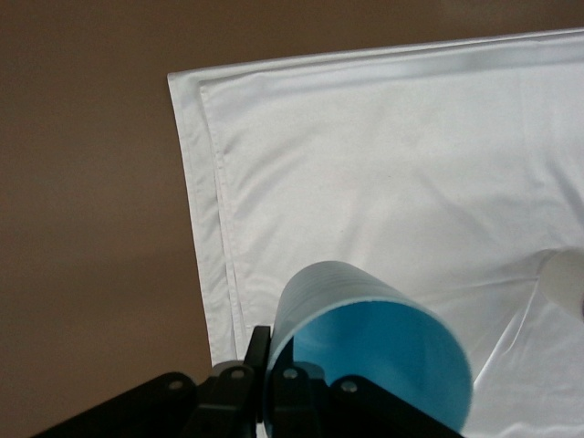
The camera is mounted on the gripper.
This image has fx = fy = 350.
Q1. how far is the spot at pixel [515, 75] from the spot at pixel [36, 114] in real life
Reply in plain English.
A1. That's roughly 66.1 cm.

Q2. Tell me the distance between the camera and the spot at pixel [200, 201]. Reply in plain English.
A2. It's roughly 50.0 cm from the lens.

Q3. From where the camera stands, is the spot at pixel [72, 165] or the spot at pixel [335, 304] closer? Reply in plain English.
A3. The spot at pixel [335, 304] is in front.

